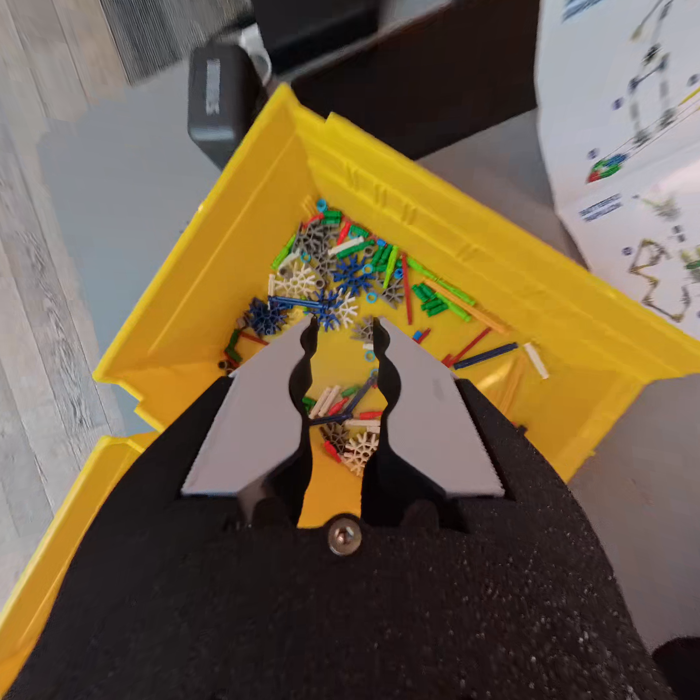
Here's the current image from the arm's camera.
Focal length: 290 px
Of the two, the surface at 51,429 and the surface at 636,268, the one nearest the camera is the surface at 636,268.
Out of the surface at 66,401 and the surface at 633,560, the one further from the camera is the surface at 66,401.
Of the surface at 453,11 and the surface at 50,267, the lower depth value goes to the surface at 453,11.
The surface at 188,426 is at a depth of 3 in.
